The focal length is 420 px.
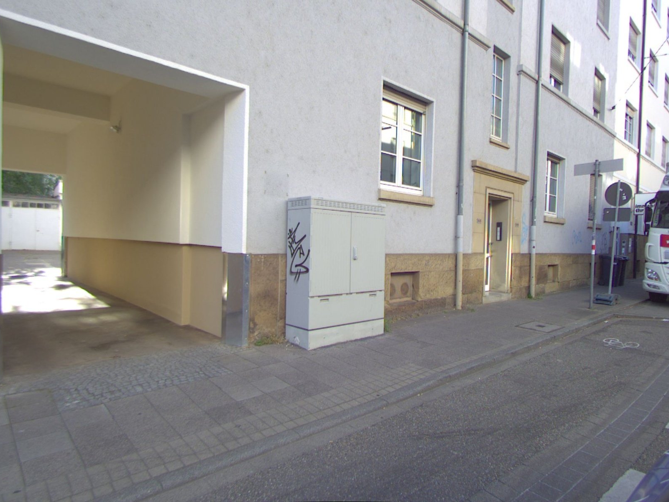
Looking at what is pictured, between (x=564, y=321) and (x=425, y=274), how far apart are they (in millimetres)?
2598

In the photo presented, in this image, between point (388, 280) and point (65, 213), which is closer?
point (388, 280)

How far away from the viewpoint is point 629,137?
17.4 metres

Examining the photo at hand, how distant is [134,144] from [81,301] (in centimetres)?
306

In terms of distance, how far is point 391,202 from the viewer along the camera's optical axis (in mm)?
6917

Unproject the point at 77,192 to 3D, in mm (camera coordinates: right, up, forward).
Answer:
(-7029, 1538, 11526)

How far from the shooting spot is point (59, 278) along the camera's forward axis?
12.0 m

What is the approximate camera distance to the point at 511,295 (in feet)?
32.3

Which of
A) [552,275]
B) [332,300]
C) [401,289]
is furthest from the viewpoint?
[552,275]

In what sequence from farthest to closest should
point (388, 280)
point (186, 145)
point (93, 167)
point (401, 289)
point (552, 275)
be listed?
point (552, 275), point (93, 167), point (401, 289), point (388, 280), point (186, 145)

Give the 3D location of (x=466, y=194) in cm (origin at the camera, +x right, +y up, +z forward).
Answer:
(274, 113, 850)

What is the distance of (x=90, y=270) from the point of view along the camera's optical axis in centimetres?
1074

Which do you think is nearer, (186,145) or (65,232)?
(186,145)

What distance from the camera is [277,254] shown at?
5420 mm

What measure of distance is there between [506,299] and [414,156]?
13.3ft

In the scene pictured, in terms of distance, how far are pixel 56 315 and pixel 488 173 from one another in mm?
8517

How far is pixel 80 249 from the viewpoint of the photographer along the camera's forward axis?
11666 millimetres

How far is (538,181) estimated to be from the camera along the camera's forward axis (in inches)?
414

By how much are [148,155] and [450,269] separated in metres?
5.88

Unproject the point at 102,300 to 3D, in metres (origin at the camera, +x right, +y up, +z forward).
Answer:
(-4.50, -0.92, 8.21)

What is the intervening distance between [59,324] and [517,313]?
762 cm

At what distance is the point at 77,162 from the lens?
11.4 m

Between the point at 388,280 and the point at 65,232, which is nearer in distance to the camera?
the point at 388,280
